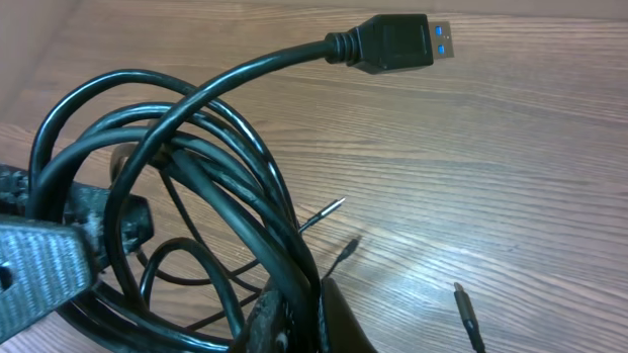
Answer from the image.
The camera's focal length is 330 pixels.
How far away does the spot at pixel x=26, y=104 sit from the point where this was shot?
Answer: 73.3 cm.
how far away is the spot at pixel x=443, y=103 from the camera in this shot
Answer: 47.5 cm.
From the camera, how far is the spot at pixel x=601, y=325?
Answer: 33.8 cm.
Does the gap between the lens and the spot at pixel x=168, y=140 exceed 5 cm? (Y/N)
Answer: Y.
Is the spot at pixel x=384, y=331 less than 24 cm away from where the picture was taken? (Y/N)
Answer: N.
